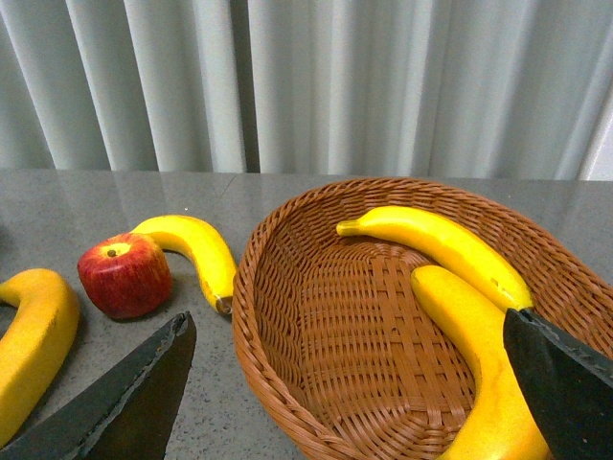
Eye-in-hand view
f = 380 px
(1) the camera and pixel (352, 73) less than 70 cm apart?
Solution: yes
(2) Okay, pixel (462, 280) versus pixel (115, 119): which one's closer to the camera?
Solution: pixel (462, 280)
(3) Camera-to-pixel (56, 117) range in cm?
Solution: 62.0 cm
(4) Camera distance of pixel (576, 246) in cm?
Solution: 42.6 cm
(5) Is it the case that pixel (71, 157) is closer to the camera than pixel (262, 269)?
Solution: no
